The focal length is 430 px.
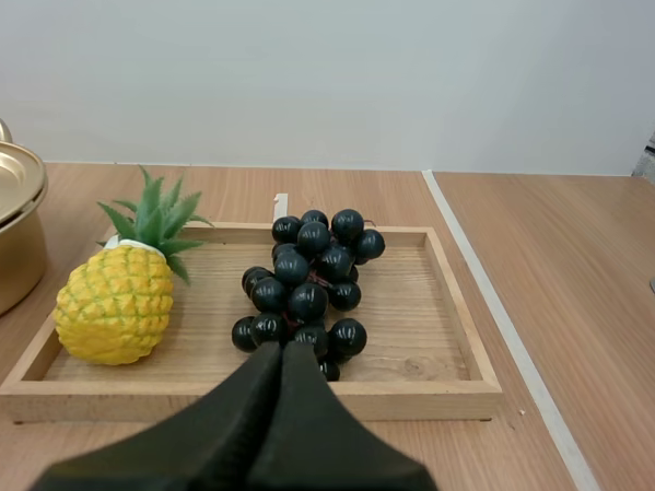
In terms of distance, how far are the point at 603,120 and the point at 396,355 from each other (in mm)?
396

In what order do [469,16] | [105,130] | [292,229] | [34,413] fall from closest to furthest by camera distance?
[34,413] < [292,229] < [469,16] < [105,130]

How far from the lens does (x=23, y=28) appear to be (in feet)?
1.272

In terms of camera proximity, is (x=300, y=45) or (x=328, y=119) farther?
(x=328, y=119)

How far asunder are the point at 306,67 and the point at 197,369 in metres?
0.306

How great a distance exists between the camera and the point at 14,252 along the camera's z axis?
27.1 cm

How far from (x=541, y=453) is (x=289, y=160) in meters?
0.364

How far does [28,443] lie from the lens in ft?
0.707

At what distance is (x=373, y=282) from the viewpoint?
0.318 m

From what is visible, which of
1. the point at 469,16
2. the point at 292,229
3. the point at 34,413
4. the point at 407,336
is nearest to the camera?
the point at 34,413

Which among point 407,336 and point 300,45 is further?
point 300,45

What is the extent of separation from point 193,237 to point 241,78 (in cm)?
18.1

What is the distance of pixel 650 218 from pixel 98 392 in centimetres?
51.3

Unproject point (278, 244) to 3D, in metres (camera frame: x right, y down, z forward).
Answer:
(-0.036, -0.001, 0.307)

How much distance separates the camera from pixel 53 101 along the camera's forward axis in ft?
1.403

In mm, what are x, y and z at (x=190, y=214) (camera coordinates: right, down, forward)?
(-95, -21, 296)

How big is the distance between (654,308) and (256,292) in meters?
0.304

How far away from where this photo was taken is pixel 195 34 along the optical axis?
396 mm

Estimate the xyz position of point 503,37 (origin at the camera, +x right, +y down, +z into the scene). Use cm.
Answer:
(17.2, -20.4, 40.9)

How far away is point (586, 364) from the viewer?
0.892ft

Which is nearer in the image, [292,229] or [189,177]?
[292,229]

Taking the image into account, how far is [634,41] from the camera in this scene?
0.416 meters

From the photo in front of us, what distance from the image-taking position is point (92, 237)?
1.179ft
